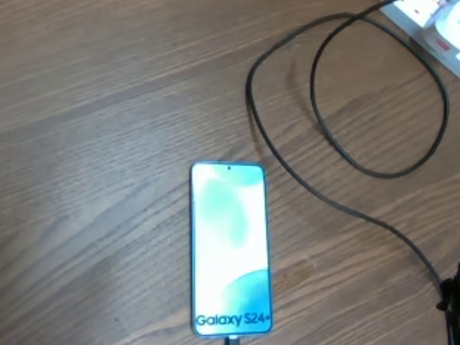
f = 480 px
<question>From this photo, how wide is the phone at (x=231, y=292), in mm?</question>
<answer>For the phone at (x=231, y=292), the width is 74 millimeters.</answer>
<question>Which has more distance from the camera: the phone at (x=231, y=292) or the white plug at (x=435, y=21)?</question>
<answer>Between the white plug at (x=435, y=21) and the phone at (x=231, y=292), the one lying at greater depth is the white plug.</answer>
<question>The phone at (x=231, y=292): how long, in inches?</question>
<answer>End to end, the phone at (x=231, y=292) spans about 6.1 inches.</answer>
